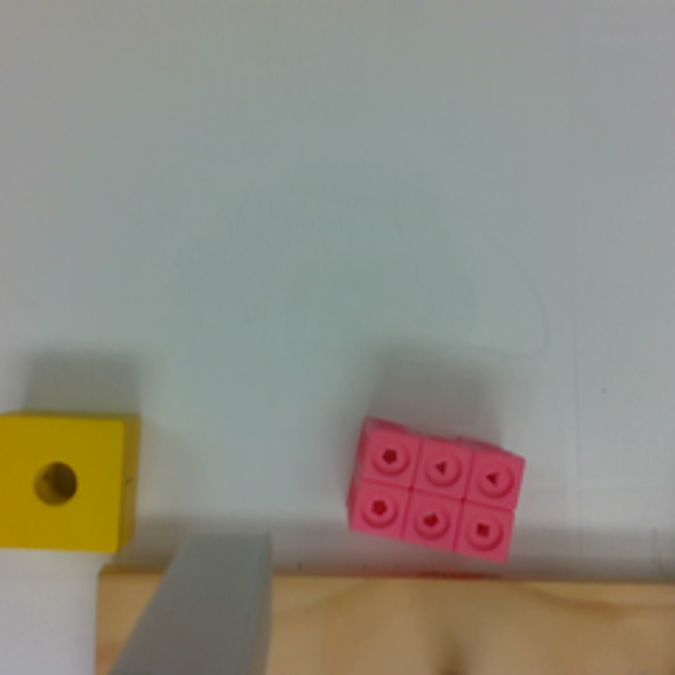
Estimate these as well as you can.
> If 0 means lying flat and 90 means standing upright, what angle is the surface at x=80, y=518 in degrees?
About 1°.
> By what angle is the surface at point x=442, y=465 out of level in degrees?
About 4°.
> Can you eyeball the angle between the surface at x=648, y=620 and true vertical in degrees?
About 88°.
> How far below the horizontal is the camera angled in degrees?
About 88°.
